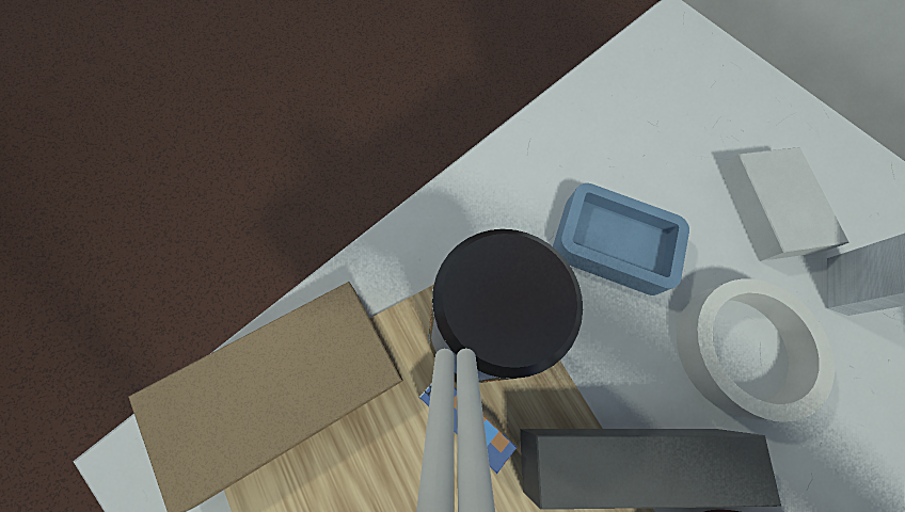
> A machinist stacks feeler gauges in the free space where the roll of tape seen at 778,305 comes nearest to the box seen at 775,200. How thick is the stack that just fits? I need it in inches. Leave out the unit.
1.2
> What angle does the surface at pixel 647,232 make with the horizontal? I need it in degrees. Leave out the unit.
0
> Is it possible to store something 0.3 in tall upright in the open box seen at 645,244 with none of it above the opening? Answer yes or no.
yes
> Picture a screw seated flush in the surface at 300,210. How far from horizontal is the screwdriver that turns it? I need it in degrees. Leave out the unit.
90
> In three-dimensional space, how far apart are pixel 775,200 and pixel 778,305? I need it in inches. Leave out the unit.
3.4
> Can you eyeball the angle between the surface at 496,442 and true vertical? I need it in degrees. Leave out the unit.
90
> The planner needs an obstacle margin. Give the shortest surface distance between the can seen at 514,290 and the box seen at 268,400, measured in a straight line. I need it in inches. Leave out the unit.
1.0
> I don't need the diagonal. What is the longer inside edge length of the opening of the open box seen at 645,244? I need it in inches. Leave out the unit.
3.0
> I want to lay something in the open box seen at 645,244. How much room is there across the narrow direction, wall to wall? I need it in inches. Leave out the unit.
1.8
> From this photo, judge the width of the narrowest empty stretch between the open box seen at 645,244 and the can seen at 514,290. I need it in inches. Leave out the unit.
2.2
